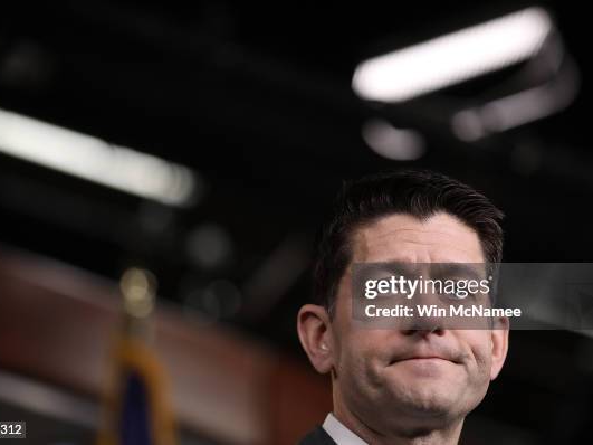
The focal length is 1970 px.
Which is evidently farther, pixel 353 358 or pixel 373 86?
pixel 373 86

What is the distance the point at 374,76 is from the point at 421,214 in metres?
3.58

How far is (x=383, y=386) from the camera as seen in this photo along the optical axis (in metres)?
1.54

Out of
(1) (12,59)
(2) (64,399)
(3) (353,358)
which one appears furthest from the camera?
(2) (64,399)

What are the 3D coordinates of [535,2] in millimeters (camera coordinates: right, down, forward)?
(566, -519, 4674)

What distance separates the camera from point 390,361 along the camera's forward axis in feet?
5.06

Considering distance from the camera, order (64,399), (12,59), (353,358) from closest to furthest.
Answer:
(353,358) < (12,59) < (64,399)

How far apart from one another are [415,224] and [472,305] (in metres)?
0.11

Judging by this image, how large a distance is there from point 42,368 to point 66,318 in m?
0.23

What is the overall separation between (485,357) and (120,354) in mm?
3715

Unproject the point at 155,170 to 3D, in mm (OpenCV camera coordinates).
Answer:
(-398, -147, 5581)

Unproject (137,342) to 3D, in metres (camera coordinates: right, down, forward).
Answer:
(-0.43, 0.33, 5.35)

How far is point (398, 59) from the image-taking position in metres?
5.05

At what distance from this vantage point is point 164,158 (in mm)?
4995

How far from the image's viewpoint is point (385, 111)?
520 cm

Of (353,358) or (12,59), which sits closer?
(353,358)

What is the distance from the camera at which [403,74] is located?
5.18 meters

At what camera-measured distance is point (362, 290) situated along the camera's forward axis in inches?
63.4

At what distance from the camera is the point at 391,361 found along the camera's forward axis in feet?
5.05

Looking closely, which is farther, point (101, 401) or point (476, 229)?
point (101, 401)

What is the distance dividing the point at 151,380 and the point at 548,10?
1.40 metres

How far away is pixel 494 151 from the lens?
5416mm

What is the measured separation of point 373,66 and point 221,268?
1.47 metres
